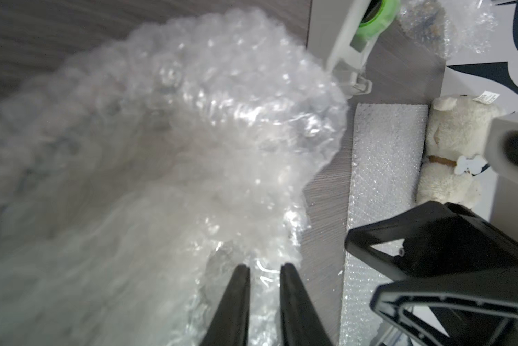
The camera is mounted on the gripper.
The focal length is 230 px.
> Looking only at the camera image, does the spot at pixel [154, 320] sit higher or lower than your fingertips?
lower
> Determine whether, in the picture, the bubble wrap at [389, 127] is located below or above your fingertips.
above
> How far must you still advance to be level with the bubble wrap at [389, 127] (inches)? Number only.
10.5
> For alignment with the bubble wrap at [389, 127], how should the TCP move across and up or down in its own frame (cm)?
right 19.8, then down 4.4
